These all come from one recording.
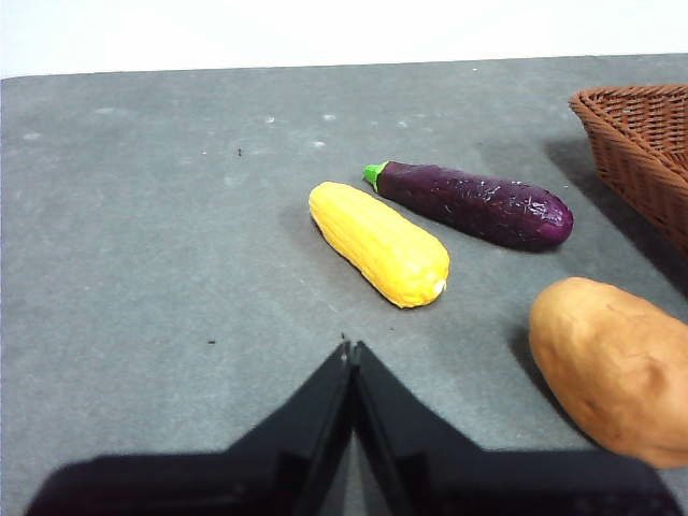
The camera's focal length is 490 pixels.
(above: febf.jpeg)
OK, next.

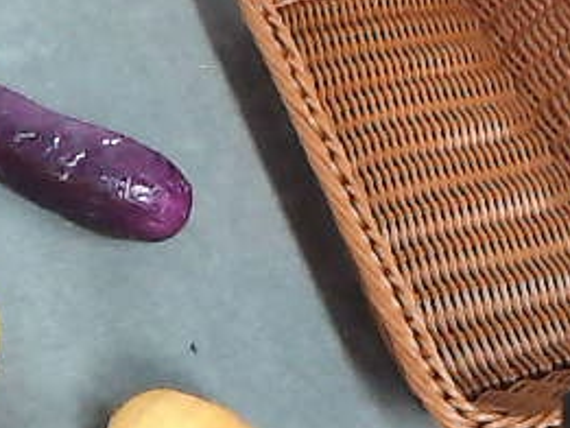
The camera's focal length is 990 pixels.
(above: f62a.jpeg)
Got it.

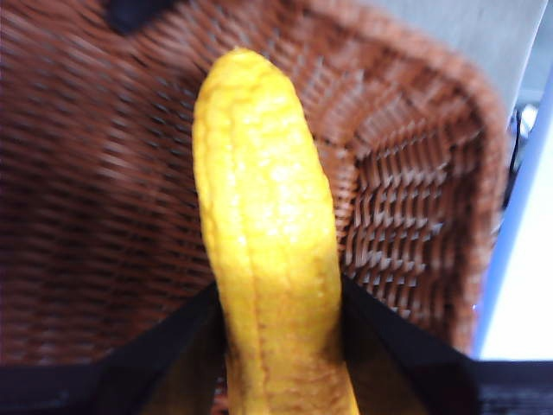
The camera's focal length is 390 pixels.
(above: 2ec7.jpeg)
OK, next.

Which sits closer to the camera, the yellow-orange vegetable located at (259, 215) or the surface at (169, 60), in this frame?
The yellow-orange vegetable located at (259, 215) is closer to the camera.
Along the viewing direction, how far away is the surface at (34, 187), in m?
Approximately 0.171 m.
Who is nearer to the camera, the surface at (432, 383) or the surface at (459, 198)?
The surface at (432, 383), I think.
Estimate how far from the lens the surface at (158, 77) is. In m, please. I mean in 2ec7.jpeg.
Somewhere near 0.192 m.
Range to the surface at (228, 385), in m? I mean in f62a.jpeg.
Its depth is about 0.419 m.
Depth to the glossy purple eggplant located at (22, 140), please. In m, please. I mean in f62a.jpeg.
Approximately 0.408 m.
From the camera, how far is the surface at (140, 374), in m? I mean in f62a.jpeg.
Its depth is about 0.410 m.
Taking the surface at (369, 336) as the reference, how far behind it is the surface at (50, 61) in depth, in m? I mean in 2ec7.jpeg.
About 0.085 m further away.
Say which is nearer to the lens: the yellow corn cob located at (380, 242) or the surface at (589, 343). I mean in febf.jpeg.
The surface at (589, 343) sits closer.
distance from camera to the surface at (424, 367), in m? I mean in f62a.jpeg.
Around 0.379 m.
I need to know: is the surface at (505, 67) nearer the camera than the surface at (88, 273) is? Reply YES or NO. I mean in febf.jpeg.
NO
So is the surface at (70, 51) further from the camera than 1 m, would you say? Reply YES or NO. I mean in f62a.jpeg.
NO
